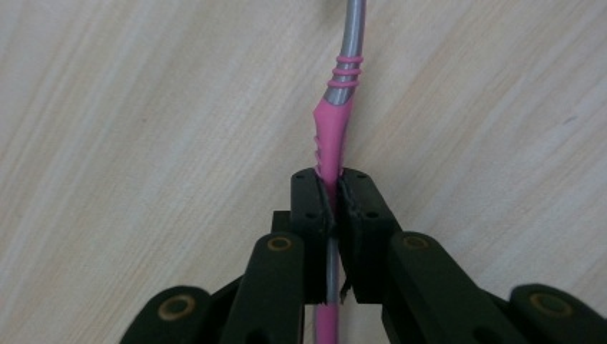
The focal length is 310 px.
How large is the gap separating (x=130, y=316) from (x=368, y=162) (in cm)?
12.5

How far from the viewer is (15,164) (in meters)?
0.14

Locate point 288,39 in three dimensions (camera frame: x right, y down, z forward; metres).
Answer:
(-0.006, -0.048, 0.113)

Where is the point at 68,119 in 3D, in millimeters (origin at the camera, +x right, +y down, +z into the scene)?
(-98, -22, 129)

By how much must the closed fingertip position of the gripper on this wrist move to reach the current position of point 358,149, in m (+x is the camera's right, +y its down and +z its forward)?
(0.011, -0.016, 0.002)

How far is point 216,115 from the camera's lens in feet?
0.40

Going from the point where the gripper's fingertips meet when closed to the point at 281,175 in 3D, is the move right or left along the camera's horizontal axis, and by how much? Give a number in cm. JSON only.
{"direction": "left", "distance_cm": 1.8}

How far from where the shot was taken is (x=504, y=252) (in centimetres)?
11.4

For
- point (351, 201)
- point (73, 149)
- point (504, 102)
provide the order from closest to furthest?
point (351, 201) < point (504, 102) < point (73, 149)

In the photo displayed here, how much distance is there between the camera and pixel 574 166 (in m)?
0.11

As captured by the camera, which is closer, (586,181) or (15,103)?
(586,181)

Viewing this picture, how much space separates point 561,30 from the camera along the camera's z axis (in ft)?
0.33

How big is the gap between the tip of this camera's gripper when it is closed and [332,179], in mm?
20

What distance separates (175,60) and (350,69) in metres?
0.07

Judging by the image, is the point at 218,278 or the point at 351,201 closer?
the point at 351,201

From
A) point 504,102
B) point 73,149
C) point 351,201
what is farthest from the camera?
point 73,149

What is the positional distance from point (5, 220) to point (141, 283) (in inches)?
2.72

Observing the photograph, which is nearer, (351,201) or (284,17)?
(351,201)

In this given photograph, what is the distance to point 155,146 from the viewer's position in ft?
0.41

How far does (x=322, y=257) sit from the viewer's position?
0.08 m

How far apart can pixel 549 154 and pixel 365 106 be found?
0.215 feet

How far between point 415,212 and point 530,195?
0.04 meters

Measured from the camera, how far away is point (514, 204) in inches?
4.38

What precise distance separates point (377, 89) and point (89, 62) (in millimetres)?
114

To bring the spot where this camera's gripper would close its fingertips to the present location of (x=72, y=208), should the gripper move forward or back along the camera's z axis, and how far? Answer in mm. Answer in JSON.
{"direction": "forward", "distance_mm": 21}

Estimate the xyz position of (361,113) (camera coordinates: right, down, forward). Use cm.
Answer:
(2.1, -2.1, 11.3)

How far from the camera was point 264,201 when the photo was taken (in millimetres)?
123
